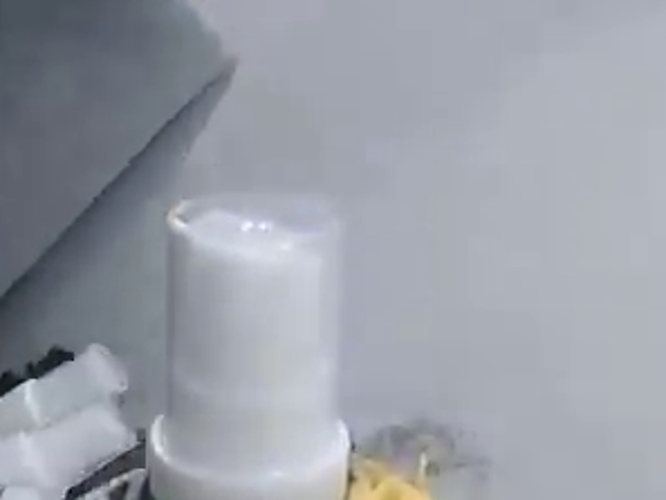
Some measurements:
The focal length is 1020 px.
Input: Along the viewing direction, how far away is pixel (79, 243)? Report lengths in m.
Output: 0.646 meters
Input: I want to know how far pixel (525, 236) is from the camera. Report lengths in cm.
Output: 94.5 centimeters
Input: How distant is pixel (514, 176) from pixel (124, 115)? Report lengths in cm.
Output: 48.3 centimeters
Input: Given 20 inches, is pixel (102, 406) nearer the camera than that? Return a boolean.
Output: true
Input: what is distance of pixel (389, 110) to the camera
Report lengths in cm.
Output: 110.8 centimeters
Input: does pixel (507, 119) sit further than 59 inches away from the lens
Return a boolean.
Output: false
